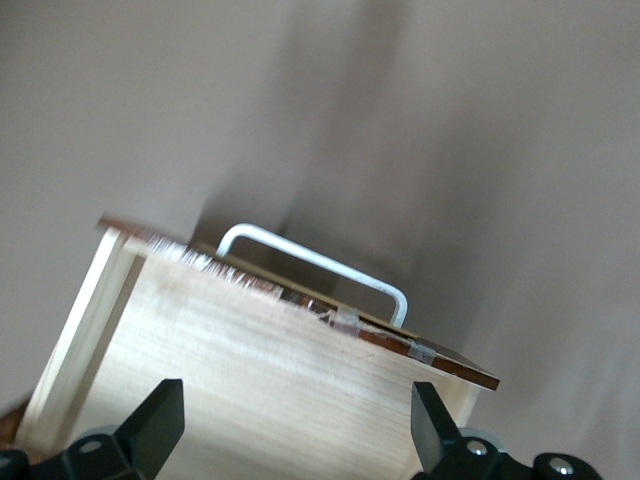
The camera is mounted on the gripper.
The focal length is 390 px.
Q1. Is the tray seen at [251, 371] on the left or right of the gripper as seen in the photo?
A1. Left

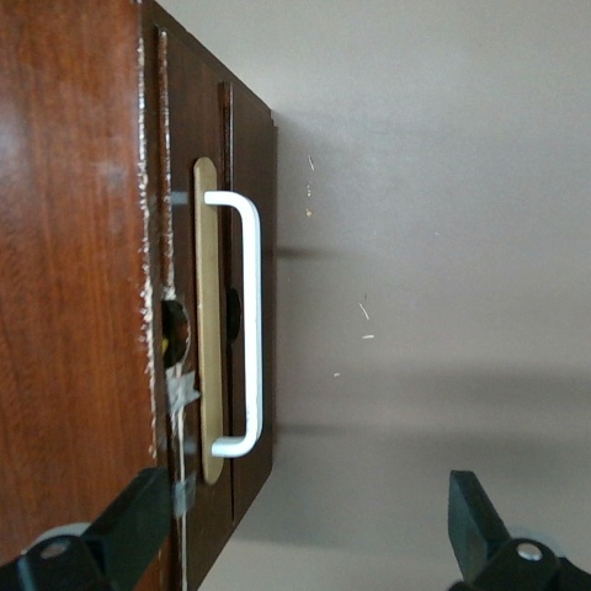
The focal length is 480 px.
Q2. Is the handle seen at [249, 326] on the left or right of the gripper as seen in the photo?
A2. Left

